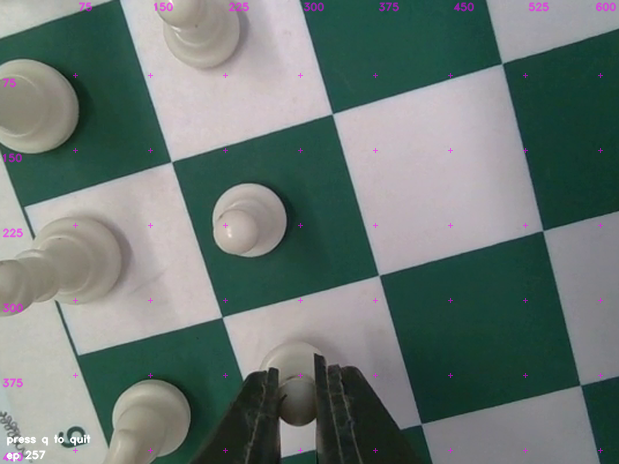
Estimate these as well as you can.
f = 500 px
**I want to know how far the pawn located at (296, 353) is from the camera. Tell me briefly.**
Estimated at 11.3cm.

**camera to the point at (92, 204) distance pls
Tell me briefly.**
The point at (92, 204) sits about 11.2cm away.

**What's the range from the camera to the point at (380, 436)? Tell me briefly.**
Close to 6.7cm.

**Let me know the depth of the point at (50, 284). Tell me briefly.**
Estimated at 9.3cm.

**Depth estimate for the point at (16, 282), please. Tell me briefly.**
That's 8.4cm.

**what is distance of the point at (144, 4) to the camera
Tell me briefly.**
Roughly 10.4cm from the viewpoint.

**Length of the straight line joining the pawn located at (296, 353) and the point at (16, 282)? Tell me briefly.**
It's about 5.9cm.

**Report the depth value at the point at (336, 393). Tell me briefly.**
The camera is 8.1cm from the point at (336, 393).

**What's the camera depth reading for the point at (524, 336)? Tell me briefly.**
Around 11.3cm.

